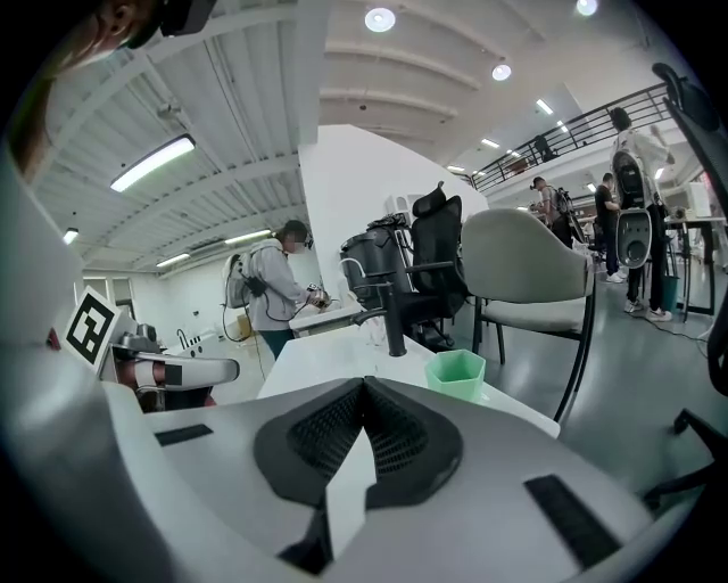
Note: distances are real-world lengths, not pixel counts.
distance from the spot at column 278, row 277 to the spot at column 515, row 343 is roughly 1.72 metres
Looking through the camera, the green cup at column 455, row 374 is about 0.20 metres away.
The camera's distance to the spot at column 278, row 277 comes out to 1.01 metres.
